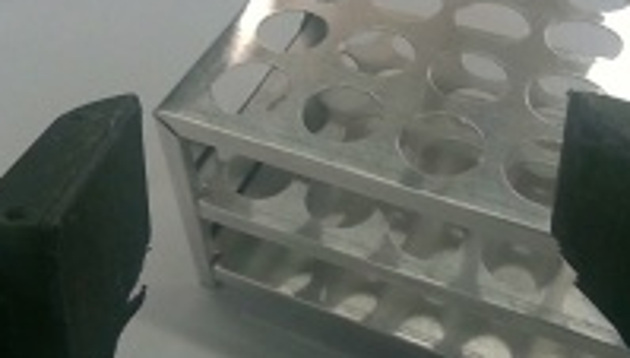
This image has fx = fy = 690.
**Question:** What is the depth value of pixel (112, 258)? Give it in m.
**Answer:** It's about 0.085 m away.

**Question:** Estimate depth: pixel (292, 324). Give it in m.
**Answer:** Around 0.204 m.

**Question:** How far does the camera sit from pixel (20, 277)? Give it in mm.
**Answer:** I'd say 70 mm.

